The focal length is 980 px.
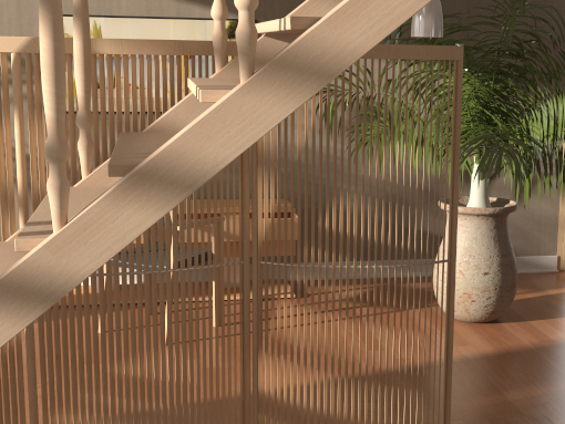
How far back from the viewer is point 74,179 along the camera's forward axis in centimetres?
331

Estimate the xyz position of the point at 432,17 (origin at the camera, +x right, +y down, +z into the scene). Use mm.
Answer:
(634, -823, 4129)

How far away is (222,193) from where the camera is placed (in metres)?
3.48

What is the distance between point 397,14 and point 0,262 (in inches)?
52.9

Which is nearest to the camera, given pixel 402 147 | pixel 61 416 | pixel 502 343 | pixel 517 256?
pixel 61 416

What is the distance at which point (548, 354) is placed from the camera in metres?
5.24

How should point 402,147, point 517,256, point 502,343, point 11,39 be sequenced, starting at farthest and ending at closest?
point 517,256
point 402,147
point 502,343
point 11,39

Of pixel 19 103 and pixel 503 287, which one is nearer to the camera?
pixel 19 103

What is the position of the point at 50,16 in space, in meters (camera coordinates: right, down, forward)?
(-0.49, -0.42, 2.17)

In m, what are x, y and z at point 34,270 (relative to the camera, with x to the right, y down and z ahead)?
(-0.55, 0.13, 2.24)

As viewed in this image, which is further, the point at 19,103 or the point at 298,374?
the point at 298,374

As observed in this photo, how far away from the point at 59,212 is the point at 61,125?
192 mm

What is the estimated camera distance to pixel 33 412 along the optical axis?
3413mm

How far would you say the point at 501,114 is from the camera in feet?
18.5

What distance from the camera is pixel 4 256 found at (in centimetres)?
293

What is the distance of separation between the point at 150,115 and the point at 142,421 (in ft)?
3.49

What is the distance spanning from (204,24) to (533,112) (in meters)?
2.33

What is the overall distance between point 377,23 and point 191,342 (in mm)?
1629

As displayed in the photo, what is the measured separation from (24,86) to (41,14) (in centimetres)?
458

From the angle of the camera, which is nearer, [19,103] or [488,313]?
[19,103]

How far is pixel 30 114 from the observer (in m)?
3.26

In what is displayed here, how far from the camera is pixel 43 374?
3.40 metres

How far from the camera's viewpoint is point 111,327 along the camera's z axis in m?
3.41
